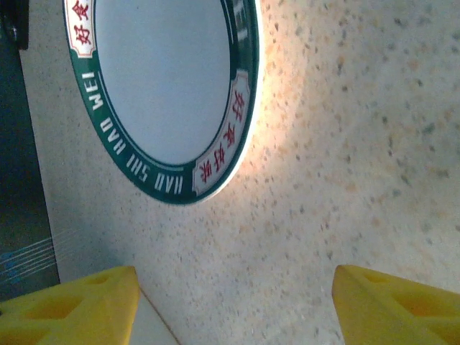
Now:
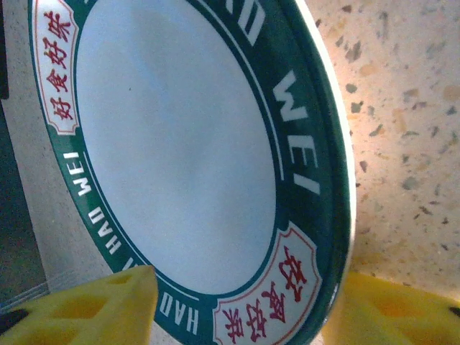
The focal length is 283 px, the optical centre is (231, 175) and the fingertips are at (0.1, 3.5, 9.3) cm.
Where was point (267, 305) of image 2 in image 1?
[225, 141]
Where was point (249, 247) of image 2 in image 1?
[216, 108]
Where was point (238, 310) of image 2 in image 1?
[209, 159]
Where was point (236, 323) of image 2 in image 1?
[207, 169]
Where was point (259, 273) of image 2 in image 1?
[222, 122]
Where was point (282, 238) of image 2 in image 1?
[233, 86]
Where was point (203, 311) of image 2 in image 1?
[186, 175]
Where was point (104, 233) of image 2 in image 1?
[112, 138]
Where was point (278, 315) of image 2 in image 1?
[231, 141]
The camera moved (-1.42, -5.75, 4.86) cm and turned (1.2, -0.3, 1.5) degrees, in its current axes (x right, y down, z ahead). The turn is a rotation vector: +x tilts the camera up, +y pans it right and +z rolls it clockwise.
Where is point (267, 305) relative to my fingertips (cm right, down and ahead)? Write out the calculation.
Same point in image 1: (225, 141)
Lens distortion: small
With the camera's turn undone = (225, 141) rotated by (-1.2, 0.3, -1.5) degrees = (226, 147)
Shift in y = 147 - 305 = -158 px
Pixels from centre = 147 - 175 = -28 px
Depth = (focal length * move down - pixels from centre * move ahead) / shift = (283 * (-5.75) - (-28) * 4.86) / (-158) = (-1627.25 - (-136.08)) / (-158) = -1491.17 / (-158) = 9.4 cm
Right of the camera = (x - centre x) * depth / focal length = (267 - 231) * 9.4 / 283 = 1.2 cm
Down from the camera = (y - centre y) * depth / focal length = (305 - 175) * 9.4 / 283 = 4.3 cm
Offset = (right, down, depth) - fingertips = (1.2, 4.3, 9.4) - (0.1, 3.5, 9.3) = (1.1, 0.8, 0.1) cm
Would closing now pinch that exact spot? yes
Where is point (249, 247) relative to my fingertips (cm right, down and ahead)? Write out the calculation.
Same point in image 1: (216, 108)
Lens distortion: small
With the camera's turn undone = (216, 108) rotated by (-1.2, 0.3, -1.5) degrees = (216, 115)
Shift in y = 115 - 247 = -132 px
Pixels from centre = 115 - 175 = -60 px
Depth = (focal length * move down - pixels from centre * move ahead) / shift = (283 * (-5.75) - (-60) * 4.86) / (-132) = (-1627.25 - (-291.6)) / (-132) = -1335.65 / (-132) = 10.1 cm
Right of the camera = (x - centre x) * depth / focal length = (249 - 231) * 10.1 / 283 = 0.6 cm
Down from the camera = (y - centre y) * depth / focal length = (247 - 175) * 10.1 / 283 = 2.6 cm
Offset = (right, down, depth) - fingertips = (0.6, 2.6, 10.1) - (0.1, 3.5, 9.3) = (0.5, -0.9, 0.8) cm
Would closing now pinch that exact spot? maybe
